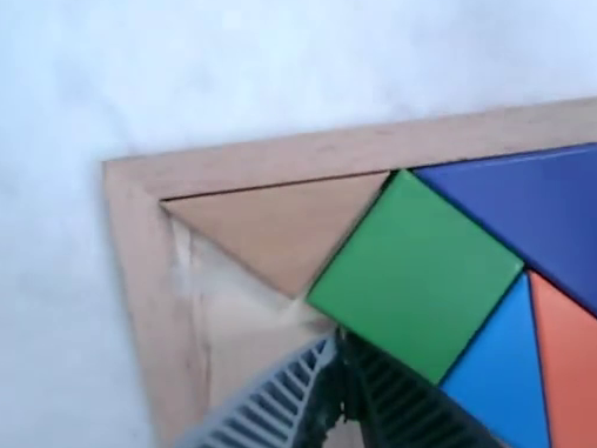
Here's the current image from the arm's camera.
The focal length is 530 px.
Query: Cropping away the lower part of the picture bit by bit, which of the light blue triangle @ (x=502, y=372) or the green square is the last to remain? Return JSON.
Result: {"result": "the green square"}
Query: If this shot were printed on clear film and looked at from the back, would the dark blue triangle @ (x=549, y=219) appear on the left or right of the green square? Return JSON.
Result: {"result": "left"}
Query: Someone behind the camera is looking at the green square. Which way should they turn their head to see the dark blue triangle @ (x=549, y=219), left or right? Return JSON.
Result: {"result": "right"}
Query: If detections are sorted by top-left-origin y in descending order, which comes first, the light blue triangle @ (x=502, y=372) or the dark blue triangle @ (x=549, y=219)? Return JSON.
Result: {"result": "the light blue triangle"}
